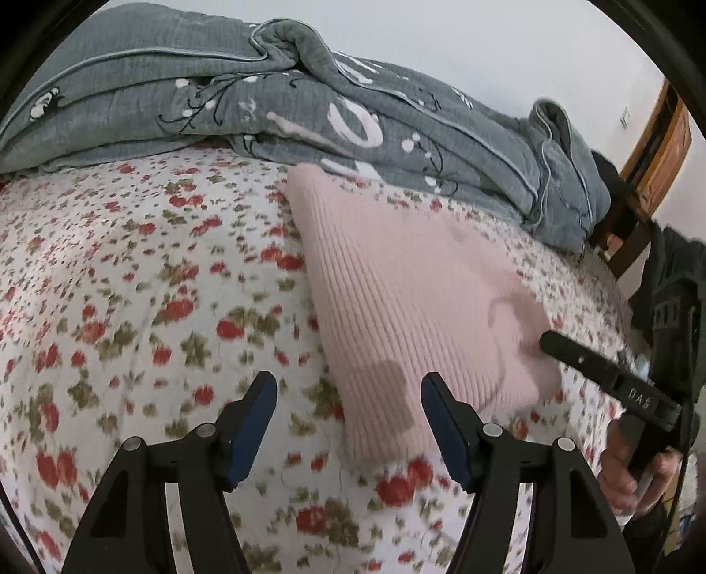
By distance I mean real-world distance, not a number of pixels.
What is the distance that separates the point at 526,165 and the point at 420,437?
589 mm

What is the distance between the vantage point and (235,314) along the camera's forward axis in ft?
0.601

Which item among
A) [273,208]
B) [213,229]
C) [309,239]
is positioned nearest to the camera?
[309,239]

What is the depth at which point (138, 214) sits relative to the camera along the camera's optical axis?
0.211 m

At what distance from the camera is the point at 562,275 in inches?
18.05

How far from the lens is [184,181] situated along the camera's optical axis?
0.892 feet

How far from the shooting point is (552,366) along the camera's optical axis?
0.173m

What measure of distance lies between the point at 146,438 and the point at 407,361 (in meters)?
0.160

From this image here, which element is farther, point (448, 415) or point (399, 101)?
point (399, 101)

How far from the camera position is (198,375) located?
0.481 feet

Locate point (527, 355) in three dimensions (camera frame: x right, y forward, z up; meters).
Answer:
(0.140, 0.177, -0.038)

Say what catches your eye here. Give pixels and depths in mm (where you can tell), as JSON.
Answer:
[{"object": "floral bedsheet", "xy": [133, 309], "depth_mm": 154}, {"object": "folded pink ribbed knit garment", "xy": [411, 305], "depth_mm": 170}, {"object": "wooden chair", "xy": [653, 164]}, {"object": "bunched grey quilt", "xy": [274, 115], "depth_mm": 290}]

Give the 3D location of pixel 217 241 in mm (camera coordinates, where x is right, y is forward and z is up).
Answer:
(-122, 226, 60)

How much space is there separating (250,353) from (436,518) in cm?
16.2

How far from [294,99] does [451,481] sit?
443 mm

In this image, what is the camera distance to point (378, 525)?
0.383 ft

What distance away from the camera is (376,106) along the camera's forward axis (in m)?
0.335

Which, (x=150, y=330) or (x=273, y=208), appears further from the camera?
(x=273, y=208)
